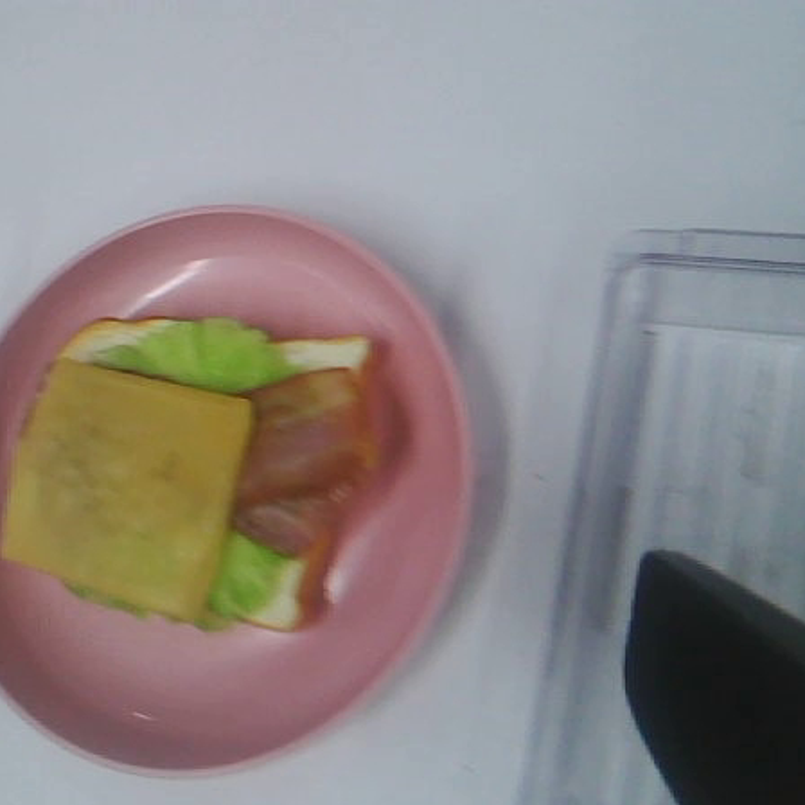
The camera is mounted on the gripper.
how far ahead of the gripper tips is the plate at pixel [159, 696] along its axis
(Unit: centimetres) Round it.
about 17 centimetres

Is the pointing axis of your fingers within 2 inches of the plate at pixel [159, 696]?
no

